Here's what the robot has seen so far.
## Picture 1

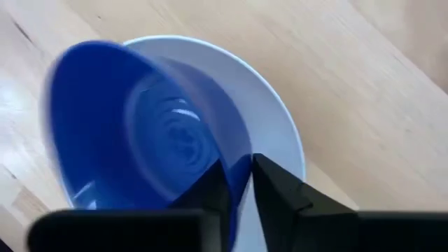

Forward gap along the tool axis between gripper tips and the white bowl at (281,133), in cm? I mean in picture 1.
6.6 cm
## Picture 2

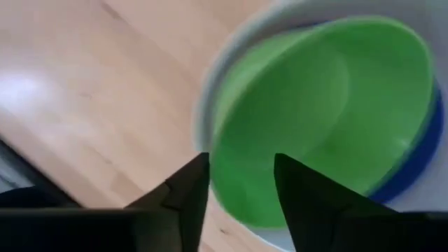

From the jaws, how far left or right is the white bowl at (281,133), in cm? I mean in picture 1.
right by 3.4 cm
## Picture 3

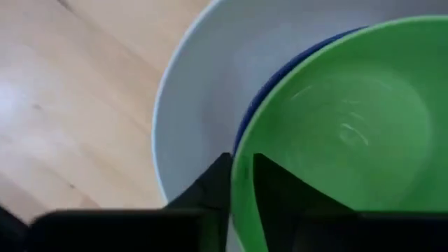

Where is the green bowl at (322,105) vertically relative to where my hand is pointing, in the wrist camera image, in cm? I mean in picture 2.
up by 1.4 cm
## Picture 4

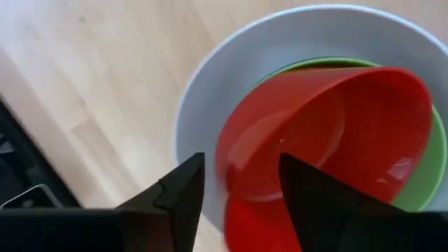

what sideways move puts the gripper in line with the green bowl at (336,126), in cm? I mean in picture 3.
right by 5.7 cm
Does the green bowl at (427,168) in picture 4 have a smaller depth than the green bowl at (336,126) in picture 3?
no
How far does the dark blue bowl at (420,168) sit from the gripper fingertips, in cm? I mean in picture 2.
14.1 cm
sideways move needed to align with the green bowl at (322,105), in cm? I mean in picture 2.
right by 5.8 cm
